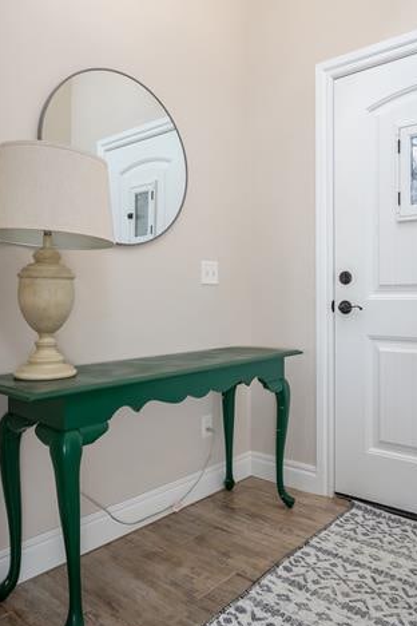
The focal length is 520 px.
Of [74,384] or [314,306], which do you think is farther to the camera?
[314,306]

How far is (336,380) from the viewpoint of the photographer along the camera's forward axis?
8.03 ft

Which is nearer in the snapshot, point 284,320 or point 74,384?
point 74,384

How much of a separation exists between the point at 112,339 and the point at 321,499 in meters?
1.21

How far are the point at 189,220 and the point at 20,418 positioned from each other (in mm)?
1167

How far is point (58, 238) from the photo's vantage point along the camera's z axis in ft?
5.72

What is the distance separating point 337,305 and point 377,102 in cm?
95

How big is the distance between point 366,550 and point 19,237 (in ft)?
5.40

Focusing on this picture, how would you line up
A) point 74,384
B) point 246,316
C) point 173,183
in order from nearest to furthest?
point 74,384 → point 173,183 → point 246,316

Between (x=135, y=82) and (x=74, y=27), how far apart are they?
33 centimetres

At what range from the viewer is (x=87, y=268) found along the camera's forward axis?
6.40 ft

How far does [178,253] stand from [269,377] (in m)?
0.68

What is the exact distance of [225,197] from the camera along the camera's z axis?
2.59m

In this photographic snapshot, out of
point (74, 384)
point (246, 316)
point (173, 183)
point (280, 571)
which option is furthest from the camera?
point (246, 316)

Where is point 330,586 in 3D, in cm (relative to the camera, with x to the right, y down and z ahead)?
(39, 85, 177)

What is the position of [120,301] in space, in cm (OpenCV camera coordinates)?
(-35, -5, 209)

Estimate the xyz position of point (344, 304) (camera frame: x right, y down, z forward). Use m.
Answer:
(0.63, -0.05, 2.37)

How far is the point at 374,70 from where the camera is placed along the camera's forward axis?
2185mm

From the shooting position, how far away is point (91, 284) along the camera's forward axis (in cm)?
197

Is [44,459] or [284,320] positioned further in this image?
[284,320]

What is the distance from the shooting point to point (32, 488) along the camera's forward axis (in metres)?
1.87

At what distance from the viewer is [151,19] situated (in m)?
2.12

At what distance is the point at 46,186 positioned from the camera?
139cm
